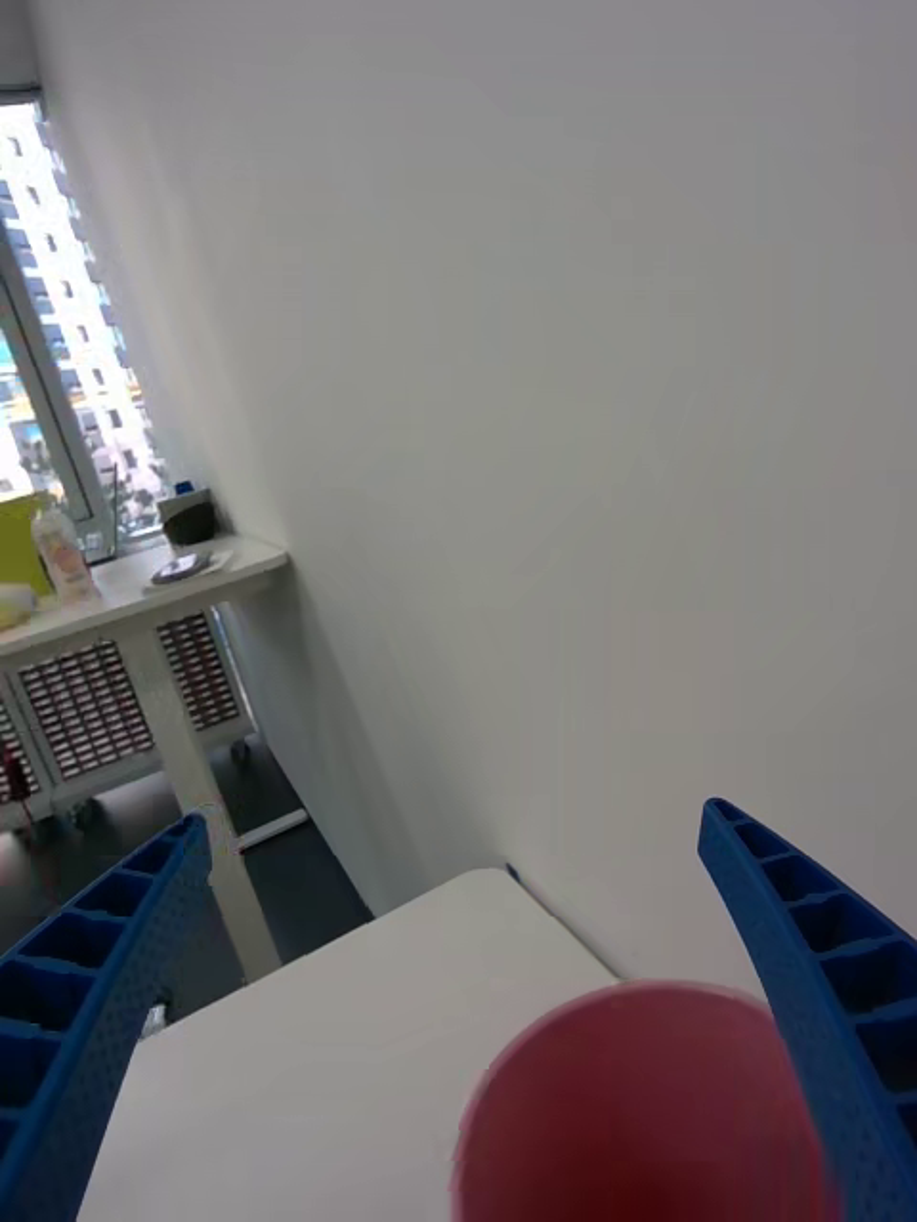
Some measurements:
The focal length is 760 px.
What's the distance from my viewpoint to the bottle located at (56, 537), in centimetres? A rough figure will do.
140 centimetres.
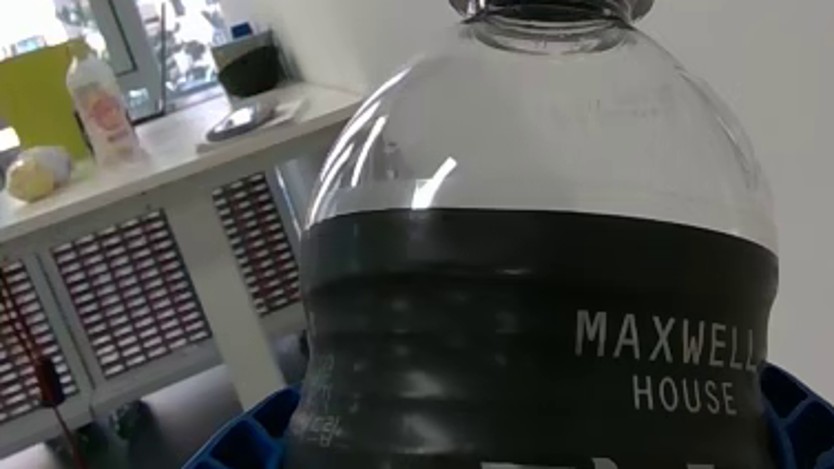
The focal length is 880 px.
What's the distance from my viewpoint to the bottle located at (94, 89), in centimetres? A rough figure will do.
137 centimetres.
